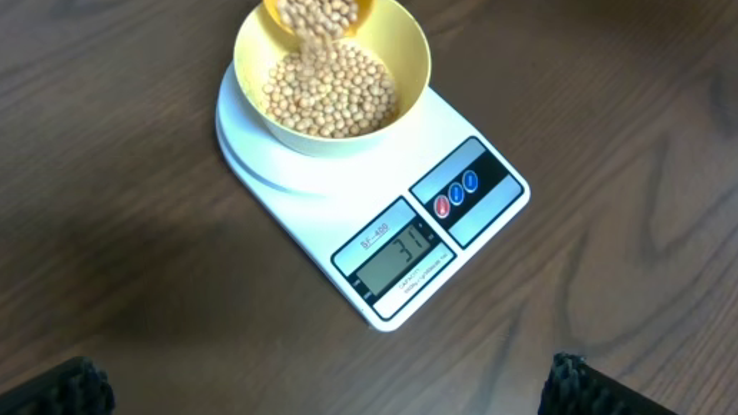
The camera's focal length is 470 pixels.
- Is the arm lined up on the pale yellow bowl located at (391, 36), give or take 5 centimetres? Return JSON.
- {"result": false}
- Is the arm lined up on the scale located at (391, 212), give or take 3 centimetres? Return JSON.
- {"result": false}
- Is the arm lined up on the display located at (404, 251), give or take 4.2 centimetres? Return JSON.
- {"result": false}
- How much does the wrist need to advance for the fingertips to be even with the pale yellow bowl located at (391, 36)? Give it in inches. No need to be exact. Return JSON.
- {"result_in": 10}
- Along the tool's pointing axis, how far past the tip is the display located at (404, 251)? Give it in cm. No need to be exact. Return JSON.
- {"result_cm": 20}
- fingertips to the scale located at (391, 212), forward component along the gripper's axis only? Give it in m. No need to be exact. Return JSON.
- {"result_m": 0.21}
